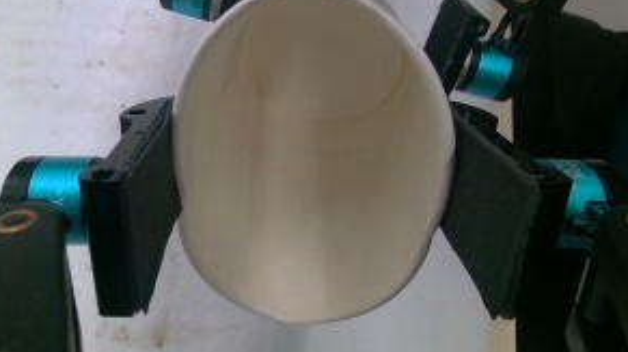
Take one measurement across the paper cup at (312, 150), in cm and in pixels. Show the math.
Real size: about 5.5 cm
Opposite edges: (175, 160), (453, 141)
Apparent size = sqrt((453 - 175)^2 + (160 - 141)^2) = 279 px
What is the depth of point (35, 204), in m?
0.07
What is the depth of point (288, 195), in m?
0.12
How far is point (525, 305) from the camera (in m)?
0.07
